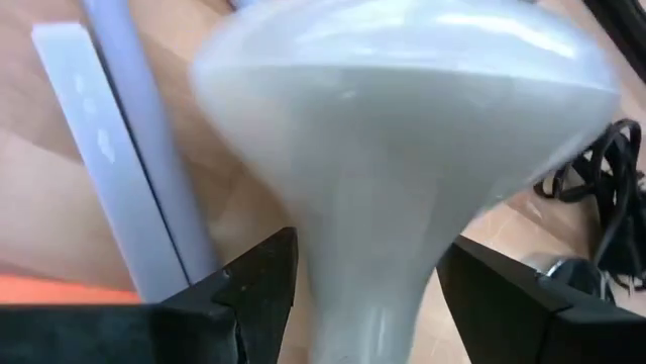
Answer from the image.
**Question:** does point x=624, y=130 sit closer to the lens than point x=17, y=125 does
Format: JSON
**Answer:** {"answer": false}

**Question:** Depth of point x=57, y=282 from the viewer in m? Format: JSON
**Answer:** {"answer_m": 0.082}

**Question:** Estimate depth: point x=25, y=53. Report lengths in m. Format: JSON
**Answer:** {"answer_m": 0.086}

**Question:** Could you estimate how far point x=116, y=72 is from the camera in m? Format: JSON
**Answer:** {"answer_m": 0.091}

